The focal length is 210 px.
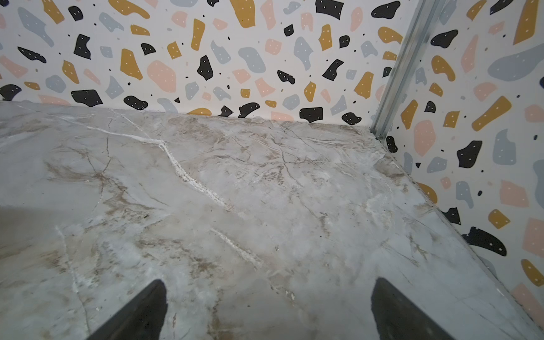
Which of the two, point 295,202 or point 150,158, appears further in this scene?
point 150,158

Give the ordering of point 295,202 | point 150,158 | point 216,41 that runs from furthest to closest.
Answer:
point 216,41
point 150,158
point 295,202

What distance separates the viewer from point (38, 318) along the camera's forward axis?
0.159 meters

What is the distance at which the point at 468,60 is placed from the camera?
32.6cm

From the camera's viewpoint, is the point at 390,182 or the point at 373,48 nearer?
the point at 390,182

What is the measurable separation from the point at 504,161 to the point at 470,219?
0.286 ft

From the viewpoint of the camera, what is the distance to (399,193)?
1.030ft

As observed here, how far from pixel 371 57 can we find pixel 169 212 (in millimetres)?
455

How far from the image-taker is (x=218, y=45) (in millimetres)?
408

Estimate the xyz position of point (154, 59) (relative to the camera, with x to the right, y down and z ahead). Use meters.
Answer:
(-0.234, -0.205, 0.415)

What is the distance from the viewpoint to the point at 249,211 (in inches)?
10.15

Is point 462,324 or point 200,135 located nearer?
point 462,324

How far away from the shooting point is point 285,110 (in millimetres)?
485

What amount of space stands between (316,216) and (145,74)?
42.8cm

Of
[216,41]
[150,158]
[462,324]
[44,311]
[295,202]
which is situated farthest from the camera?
[216,41]

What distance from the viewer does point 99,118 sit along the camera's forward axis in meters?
0.389

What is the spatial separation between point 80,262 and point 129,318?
0.180m

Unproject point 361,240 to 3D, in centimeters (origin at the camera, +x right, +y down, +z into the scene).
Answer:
(10.2, 7.5, 24.3)

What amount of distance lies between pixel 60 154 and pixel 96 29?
0.770 feet

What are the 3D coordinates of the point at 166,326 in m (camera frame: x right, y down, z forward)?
(-0.082, 0.113, 0.164)

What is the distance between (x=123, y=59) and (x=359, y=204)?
496 millimetres

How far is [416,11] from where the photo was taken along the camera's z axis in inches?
15.35

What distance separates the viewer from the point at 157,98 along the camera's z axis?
0.456 m
